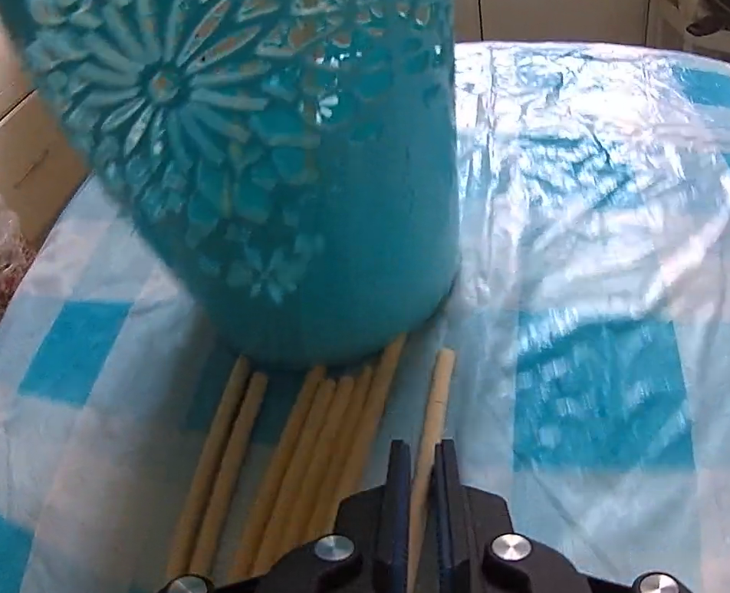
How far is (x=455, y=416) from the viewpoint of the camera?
13.5 centimetres

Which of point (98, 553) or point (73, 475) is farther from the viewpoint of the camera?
point (73, 475)

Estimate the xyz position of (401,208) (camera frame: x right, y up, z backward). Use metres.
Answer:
(0.009, 0.023, -0.120)

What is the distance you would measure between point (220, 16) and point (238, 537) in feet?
0.429

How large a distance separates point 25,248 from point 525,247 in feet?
3.218

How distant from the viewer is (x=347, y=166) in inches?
4.03

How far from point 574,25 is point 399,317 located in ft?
3.334

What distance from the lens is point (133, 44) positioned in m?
0.069

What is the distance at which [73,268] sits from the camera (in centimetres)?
23.0

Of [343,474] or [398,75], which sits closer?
[398,75]

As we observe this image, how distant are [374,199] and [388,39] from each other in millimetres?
39

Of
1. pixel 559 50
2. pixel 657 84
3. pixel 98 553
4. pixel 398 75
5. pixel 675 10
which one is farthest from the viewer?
pixel 675 10

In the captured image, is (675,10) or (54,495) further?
(675,10)

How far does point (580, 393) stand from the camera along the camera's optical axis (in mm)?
130

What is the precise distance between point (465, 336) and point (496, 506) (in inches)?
2.77

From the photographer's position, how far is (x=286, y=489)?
12.8 centimetres

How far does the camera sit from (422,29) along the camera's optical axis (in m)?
0.091

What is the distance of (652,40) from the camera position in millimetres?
775

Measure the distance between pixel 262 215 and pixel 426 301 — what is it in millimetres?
67

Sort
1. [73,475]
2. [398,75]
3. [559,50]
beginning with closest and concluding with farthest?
[398,75] → [73,475] → [559,50]

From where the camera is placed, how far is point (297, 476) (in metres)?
0.130

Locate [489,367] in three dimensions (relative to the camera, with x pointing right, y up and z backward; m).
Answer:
(0.039, -0.022, -0.143)

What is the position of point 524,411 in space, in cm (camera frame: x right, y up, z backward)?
(4.7, -3.4, -13.1)
